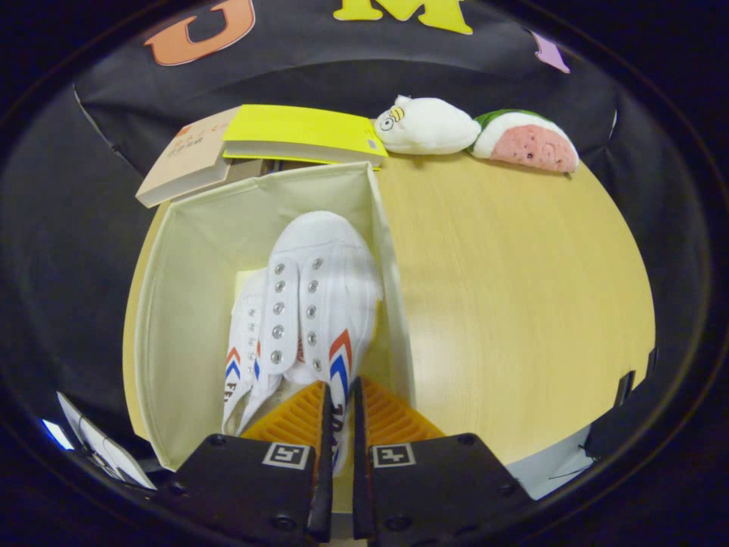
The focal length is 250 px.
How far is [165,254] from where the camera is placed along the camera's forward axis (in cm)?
15.9

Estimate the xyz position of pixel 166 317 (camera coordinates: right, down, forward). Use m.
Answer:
(-0.166, 0.041, 0.153)

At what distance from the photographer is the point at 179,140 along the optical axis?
32.0 cm

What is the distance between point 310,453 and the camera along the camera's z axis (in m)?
0.059

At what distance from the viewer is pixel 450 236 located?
1.079 feet

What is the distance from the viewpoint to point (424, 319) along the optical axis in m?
0.278

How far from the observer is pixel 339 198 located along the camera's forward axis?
0.199 metres

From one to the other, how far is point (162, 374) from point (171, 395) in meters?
0.024

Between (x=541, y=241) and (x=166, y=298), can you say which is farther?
(x=541, y=241)

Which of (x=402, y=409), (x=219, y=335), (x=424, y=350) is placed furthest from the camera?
(x=424, y=350)

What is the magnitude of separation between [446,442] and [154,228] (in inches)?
21.82

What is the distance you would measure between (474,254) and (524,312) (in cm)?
11.8

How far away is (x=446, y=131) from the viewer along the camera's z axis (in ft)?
1.082

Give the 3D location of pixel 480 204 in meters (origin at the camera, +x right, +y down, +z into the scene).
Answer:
(0.194, -0.131, 0.360)

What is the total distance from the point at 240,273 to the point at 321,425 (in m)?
0.255

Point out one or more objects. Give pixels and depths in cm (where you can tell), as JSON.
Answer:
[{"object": "beige book", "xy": [187, 156], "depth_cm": 28.2}, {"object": "white plush toy", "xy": [427, 125], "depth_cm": 32.7}, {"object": "white shoe", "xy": [320, 300]}, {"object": "storage box", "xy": [187, 304], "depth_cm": 18.4}, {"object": "yellow book", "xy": [301, 133], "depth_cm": 31.7}, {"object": "tabletop", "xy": [506, 304], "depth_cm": 28.2}]

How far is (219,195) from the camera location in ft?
0.572

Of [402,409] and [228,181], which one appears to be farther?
[228,181]
